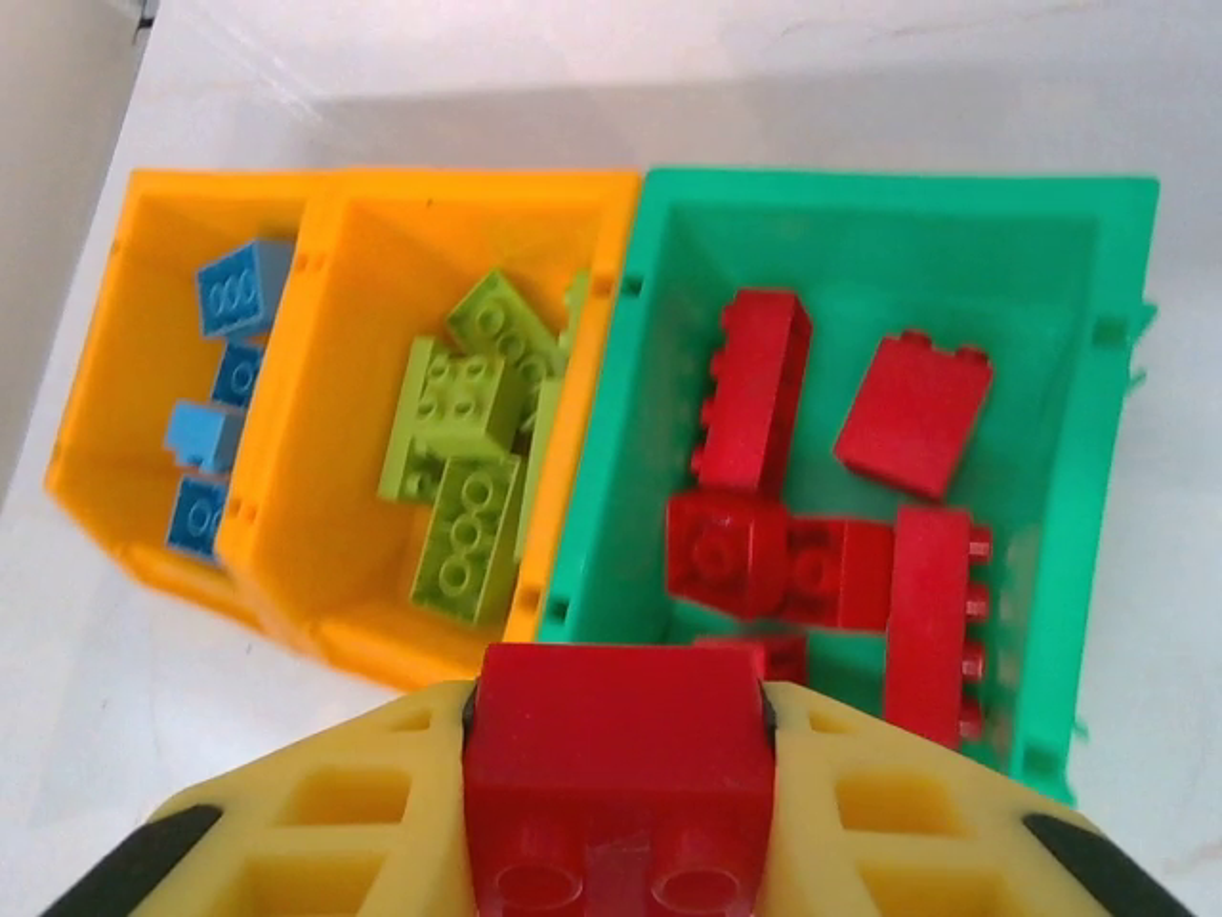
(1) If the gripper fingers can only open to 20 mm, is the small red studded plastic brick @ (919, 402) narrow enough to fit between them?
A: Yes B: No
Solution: B: No
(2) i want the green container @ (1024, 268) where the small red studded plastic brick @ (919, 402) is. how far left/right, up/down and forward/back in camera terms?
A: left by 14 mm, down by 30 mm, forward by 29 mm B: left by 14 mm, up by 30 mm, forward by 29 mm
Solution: A: left by 14 mm, down by 30 mm, forward by 29 mm
